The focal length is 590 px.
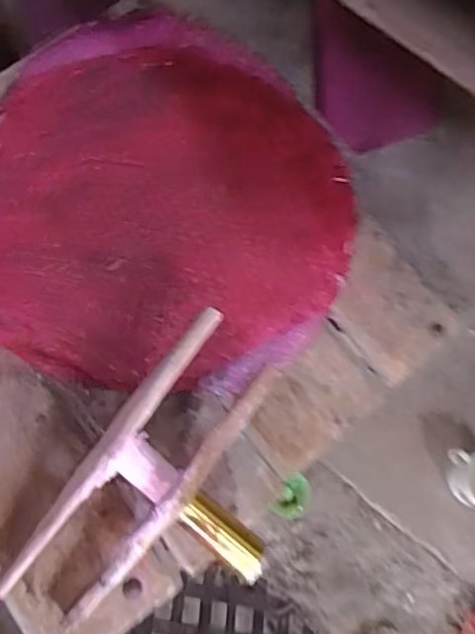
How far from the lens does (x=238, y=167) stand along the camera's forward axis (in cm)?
62.1

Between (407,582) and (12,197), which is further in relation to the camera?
(407,582)

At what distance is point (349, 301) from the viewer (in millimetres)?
609

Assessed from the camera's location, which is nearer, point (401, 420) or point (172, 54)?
point (172, 54)

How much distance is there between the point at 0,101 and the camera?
58.8 cm

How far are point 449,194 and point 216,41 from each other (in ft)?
1.80

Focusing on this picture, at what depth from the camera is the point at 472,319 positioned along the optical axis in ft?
3.23

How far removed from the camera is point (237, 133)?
2.059 feet

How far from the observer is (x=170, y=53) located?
24.58 inches

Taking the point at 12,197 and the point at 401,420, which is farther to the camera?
the point at 401,420

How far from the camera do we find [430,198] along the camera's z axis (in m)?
1.01

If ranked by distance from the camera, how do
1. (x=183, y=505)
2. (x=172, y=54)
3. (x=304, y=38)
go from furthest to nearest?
1. (x=304, y=38)
2. (x=172, y=54)
3. (x=183, y=505)

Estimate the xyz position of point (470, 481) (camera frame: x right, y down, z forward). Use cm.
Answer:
(31.4, 22.0, 86.6)

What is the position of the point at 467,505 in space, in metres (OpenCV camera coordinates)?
(0.315, 0.257, 0.883)

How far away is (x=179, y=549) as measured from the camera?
1.820 ft

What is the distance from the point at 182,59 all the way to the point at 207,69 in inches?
1.18

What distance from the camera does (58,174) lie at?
587 millimetres

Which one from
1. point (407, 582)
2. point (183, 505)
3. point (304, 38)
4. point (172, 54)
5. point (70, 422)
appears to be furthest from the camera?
point (304, 38)

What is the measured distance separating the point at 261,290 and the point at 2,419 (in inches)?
10.72

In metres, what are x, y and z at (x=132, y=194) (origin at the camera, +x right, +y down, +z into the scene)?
(-0.109, -0.128, 0.597)

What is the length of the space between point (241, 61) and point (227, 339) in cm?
31.0

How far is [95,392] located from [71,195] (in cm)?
20.1

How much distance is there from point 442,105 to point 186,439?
80.4cm
